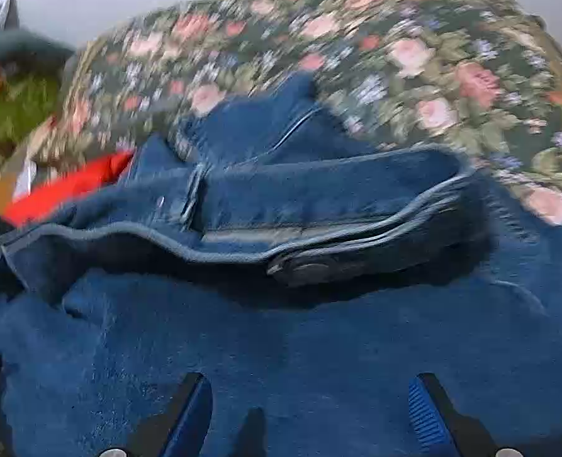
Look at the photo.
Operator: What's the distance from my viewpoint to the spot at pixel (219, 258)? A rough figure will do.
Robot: 16 centimeters
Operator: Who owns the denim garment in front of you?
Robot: I can't tell who owns it from the photo.
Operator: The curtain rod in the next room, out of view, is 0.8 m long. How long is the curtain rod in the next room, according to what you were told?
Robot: The curtain rod is 0.8 m long.
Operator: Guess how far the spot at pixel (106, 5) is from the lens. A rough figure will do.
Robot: 121 centimeters
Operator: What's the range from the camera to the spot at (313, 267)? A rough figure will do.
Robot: 16 centimeters
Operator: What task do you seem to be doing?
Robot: I seem to be handling a piece of clothing, perhaps to fold or straighten it.
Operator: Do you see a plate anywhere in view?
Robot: No, there isn't one.
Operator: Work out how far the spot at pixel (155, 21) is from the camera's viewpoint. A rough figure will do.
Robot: 54 centimeters
